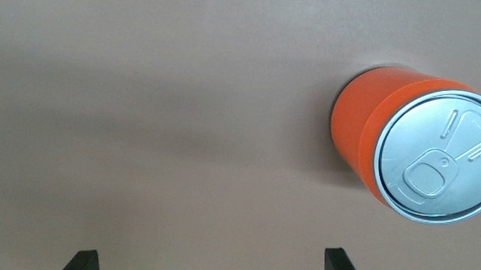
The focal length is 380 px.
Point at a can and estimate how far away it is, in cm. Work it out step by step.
Position in the image: (430, 145)
Opposite edges: (382, 202), (459, 83)
Span in the image = √((459 - 382)² + (202 - 83)²) = 142 px
Physical span ≈ 16.7 cm
Depth = focal length × physical span / span in the image = 380 × 16.7 / 142 = 44.7 cm
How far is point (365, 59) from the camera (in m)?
0.630
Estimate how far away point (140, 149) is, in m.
0.679
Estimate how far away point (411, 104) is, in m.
0.439
